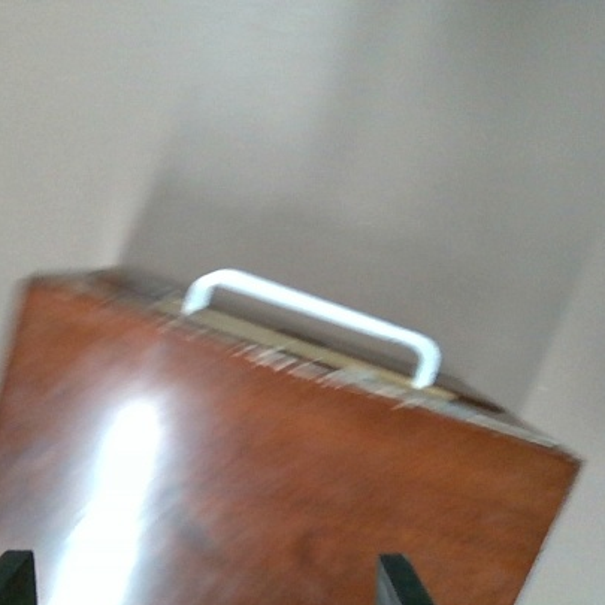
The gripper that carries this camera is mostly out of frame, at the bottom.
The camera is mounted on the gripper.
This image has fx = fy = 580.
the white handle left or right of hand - right
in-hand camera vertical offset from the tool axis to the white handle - up by 3.8 inches
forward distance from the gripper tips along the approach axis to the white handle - 8.7 inches
